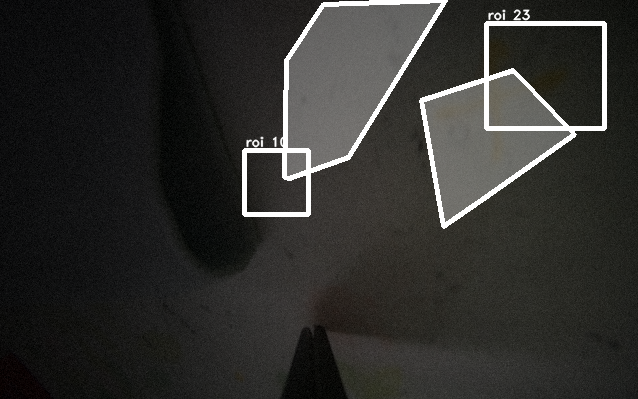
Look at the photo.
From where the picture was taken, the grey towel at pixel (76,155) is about 4.3 inches away.
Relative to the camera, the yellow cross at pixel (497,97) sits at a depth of 2.2 inches.
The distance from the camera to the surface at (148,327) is 6.1 inches.
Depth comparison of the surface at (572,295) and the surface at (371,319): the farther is the surface at (371,319).
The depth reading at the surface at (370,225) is 3.1 inches.
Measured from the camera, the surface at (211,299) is 4.8 inches away.
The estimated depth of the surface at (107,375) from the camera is 8.5 inches.
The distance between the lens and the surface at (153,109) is 3.2 inches.
